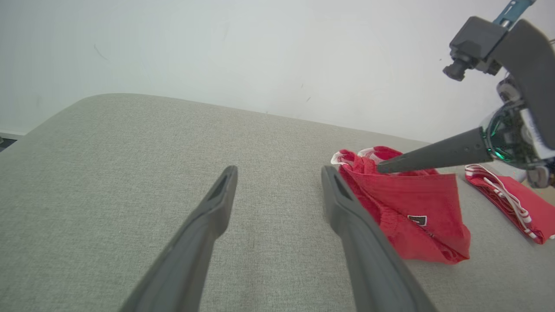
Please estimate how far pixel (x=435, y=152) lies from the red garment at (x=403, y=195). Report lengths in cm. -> ~6 cm
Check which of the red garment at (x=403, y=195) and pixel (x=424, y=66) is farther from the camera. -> pixel (x=424, y=66)
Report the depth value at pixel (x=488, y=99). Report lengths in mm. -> ~721 mm
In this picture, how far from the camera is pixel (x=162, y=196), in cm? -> ~23 cm
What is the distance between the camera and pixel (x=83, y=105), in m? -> ~0.37 m
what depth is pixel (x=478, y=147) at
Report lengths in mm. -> ~137 mm
